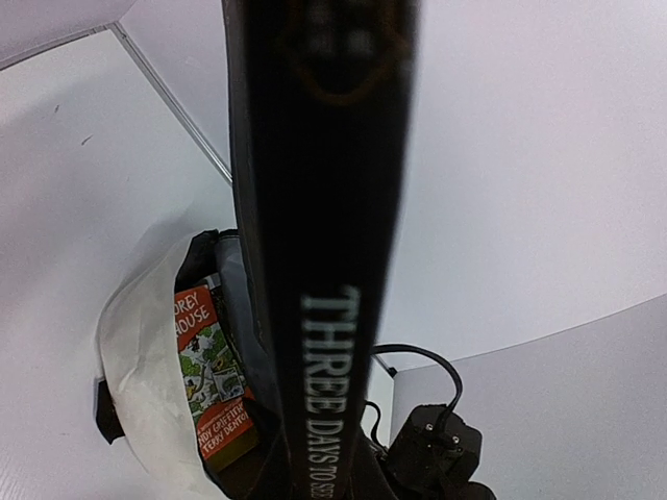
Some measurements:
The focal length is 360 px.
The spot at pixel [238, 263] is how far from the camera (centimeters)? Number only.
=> 41.0
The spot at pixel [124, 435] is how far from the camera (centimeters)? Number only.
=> 31.6
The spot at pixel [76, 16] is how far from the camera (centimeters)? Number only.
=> 35.9
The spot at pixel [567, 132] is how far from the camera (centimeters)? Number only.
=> 50.6
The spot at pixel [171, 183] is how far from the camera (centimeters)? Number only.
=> 50.9
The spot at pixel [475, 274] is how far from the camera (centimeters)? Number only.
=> 74.4
